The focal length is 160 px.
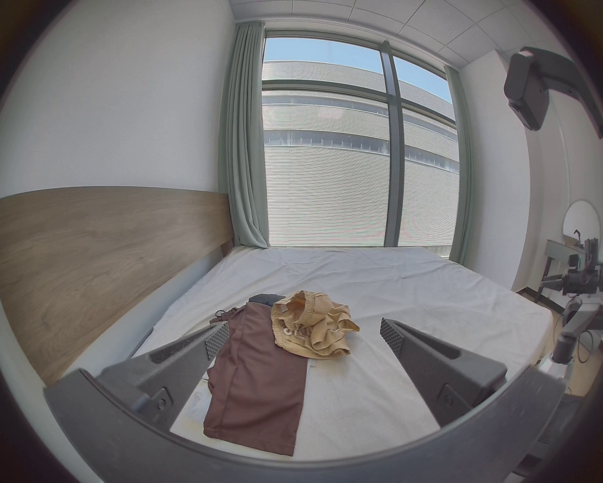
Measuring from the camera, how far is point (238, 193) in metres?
1.249

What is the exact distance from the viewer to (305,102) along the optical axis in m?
1.300

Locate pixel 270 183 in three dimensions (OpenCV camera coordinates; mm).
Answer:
(-278, -528, 1423)

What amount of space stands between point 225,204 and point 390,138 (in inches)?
70.69

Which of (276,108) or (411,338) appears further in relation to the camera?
(276,108)

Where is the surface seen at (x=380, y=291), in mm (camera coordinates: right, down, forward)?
(394, 247, 739)

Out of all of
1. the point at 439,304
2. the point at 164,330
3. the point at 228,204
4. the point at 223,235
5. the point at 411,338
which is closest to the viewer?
the point at 411,338

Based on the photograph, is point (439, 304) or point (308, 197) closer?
point (439, 304)

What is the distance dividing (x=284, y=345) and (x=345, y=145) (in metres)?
1.678

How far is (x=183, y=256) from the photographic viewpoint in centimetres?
69.2

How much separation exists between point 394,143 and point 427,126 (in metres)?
0.624

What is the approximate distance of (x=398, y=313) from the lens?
566 mm

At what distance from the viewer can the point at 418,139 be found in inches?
54.30

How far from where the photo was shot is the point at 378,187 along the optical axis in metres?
1.567

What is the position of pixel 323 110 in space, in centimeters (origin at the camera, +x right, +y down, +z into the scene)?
(22.3, -129.3, 132.8)

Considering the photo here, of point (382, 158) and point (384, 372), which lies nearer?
point (384, 372)

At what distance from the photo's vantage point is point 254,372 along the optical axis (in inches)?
12.12

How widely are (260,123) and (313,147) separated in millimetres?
531

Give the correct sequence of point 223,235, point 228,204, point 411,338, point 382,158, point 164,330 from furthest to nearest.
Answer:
1. point 382,158
2. point 228,204
3. point 223,235
4. point 164,330
5. point 411,338

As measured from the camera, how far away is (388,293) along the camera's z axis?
0.719 m

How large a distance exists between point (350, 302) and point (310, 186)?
113.1 cm

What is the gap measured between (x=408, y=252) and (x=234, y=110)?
2.007 m

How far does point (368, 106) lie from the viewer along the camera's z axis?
4.456 feet
